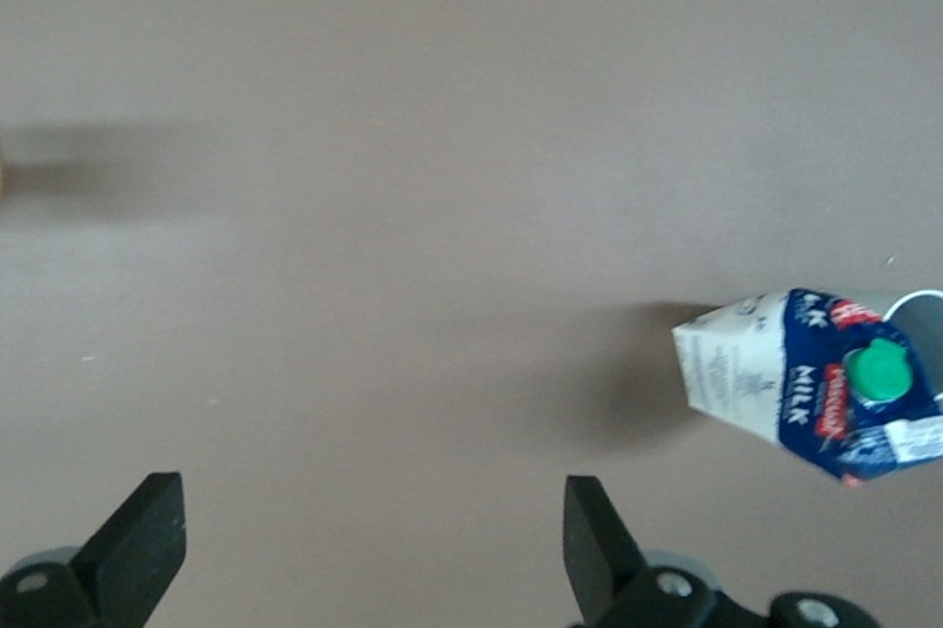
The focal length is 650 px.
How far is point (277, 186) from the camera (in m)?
0.516
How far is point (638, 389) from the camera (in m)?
0.553
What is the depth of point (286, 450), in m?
0.519
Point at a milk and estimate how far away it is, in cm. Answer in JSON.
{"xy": [800, 383], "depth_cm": 42.0}
